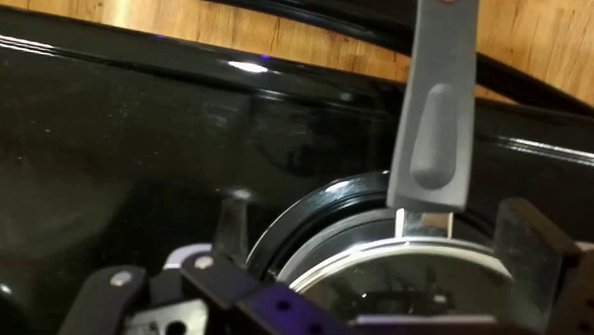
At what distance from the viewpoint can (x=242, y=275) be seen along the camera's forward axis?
110mm

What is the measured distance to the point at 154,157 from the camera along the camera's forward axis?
336 mm

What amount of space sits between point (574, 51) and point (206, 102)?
3.676 ft

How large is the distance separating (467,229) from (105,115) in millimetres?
265

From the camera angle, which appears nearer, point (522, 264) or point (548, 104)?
point (522, 264)

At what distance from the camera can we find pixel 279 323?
8.6 cm

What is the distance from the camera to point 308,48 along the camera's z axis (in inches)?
47.13

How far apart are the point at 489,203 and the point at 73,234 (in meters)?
0.30

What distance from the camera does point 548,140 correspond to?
1.013ft

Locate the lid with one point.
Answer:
[418, 280]

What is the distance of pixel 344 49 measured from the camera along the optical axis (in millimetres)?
1188

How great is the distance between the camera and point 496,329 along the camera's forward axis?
0.314ft

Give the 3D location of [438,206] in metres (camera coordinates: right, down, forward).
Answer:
(0.070, 0.019, 0.230)

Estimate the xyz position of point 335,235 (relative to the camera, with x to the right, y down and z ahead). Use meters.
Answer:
(0.027, 0.047, 0.323)

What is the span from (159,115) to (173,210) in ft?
0.23

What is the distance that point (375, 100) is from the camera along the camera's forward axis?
317 mm

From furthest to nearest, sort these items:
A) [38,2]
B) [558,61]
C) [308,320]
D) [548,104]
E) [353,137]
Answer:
[38,2] → [558,61] → [548,104] → [353,137] → [308,320]

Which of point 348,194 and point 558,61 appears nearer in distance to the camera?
point 348,194
